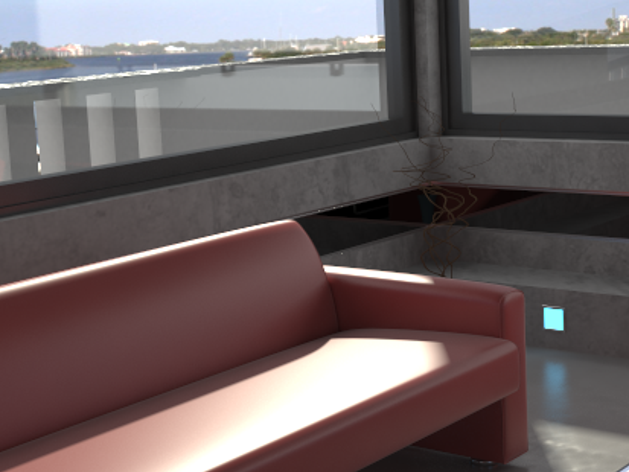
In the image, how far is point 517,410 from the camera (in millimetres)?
4890

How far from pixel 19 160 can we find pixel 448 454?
2010 mm

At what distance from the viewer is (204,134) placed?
20.0 feet

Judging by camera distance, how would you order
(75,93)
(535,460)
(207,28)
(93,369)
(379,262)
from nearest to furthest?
(93,369) → (535,460) → (75,93) → (207,28) → (379,262)

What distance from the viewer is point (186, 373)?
15.0ft

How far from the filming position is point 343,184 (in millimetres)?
6682

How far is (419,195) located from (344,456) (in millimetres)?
3402

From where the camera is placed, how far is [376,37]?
23.2 ft

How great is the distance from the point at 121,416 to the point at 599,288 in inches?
120

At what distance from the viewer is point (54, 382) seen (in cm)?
414

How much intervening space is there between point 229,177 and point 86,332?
6.11ft

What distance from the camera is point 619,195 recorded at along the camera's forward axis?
663 cm

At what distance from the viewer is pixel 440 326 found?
4.94 m

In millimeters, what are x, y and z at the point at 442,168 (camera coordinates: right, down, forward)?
(687, -365, 7247)

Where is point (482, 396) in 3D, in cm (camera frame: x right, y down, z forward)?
(56, 54, 455)

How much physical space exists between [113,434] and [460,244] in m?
3.64

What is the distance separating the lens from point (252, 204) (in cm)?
615

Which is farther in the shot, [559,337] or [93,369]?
[559,337]

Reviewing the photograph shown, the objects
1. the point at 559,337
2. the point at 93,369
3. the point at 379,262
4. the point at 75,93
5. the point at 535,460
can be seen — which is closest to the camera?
the point at 93,369

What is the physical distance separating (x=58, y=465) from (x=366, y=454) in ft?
3.04

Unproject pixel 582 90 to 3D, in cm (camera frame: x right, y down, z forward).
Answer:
(137, -74, 687)

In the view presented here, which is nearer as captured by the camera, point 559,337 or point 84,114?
point 84,114

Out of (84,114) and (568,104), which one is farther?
(568,104)
